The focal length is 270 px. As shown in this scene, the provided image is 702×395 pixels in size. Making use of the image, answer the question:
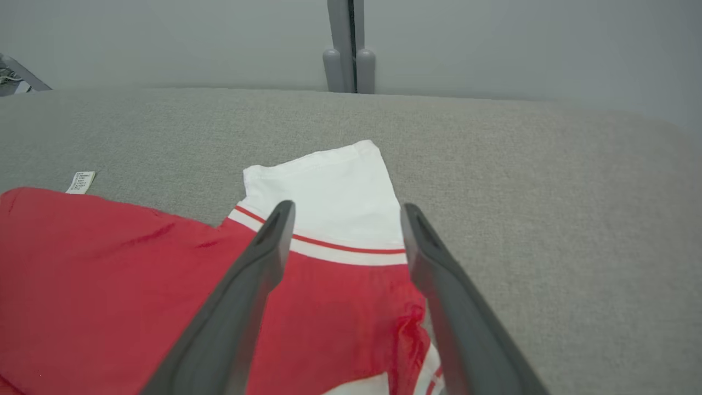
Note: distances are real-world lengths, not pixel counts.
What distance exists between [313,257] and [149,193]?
0.18 m

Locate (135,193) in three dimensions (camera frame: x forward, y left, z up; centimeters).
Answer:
(26.0, 21.1, 0.1)

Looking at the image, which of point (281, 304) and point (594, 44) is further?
point (594, 44)

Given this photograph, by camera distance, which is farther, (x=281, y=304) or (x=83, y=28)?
(x=83, y=28)

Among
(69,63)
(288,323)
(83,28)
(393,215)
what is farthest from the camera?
(69,63)

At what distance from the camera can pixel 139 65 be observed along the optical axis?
653 millimetres

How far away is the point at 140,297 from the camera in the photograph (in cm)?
20.5

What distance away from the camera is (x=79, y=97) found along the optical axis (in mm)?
367

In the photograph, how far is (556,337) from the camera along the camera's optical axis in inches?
7.06

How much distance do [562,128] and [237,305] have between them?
0.34 m

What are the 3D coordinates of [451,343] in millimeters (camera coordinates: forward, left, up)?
(63, -24, -35)

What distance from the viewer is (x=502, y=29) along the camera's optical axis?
0.45 m

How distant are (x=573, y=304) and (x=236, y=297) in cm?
23.3

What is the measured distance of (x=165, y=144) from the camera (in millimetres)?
292

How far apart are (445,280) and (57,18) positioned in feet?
3.10

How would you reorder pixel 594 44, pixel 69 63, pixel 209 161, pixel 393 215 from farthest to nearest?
1. pixel 69 63
2. pixel 594 44
3. pixel 209 161
4. pixel 393 215

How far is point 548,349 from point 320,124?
0.897ft

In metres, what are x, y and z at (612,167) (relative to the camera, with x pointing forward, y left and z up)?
(0.240, -0.245, 0.025)

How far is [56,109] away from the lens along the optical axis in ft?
1.16

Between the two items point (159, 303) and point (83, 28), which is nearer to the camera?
point (159, 303)

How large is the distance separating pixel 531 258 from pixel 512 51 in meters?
0.45

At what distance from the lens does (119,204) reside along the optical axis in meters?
0.25

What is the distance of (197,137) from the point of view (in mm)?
294
